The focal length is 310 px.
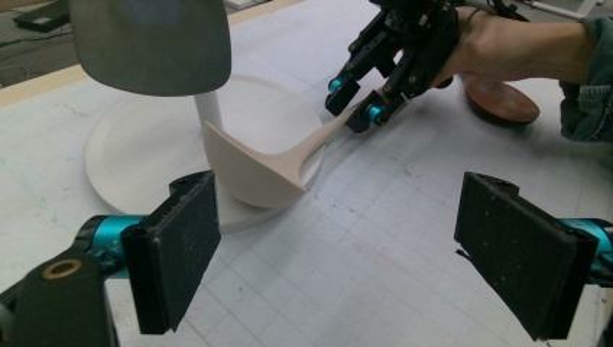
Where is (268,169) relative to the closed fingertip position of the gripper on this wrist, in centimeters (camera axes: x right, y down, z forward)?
(-3.2, -1.0, 7.1)

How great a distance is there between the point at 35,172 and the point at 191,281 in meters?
0.259

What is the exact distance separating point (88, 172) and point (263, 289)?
167 mm

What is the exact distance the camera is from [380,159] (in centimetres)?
29.9

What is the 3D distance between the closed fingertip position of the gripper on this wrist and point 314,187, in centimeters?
15.5

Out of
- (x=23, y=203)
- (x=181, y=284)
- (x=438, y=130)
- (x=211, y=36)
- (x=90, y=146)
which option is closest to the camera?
(x=181, y=284)

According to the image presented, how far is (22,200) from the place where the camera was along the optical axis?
23.5 cm

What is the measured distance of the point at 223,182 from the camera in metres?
0.208

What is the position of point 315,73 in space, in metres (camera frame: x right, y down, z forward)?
(0.012, -0.128, 0.399)

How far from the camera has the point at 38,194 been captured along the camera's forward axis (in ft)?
0.785

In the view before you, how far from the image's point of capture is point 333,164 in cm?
28.9

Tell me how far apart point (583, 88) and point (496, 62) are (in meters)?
0.074

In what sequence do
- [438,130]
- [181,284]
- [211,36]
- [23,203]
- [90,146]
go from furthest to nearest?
[438,130], [90,146], [23,203], [211,36], [181,284]

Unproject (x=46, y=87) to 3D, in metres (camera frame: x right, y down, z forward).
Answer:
(-0.290, -0.096, 0.347)

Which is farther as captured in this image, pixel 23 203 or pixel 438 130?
pixel 438 130

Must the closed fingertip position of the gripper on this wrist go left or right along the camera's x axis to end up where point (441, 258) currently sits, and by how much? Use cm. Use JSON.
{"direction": "right", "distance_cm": 9.0}

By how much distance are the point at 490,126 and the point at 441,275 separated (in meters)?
0.213

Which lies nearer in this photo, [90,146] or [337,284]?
[337,284]

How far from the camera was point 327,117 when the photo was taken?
337 millimetres

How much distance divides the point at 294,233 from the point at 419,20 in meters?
0.202

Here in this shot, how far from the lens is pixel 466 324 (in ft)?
0.657

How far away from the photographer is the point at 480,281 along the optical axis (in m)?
0.222

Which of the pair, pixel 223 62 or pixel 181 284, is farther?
pixel 223 62

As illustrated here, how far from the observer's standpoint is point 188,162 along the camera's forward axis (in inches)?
10.26

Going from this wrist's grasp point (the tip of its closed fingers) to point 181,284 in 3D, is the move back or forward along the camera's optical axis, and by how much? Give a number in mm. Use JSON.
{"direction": "back", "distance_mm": 38}

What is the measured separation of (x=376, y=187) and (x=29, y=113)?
0.337m

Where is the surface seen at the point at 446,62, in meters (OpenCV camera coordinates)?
(0.123, -0.098, 0.276)
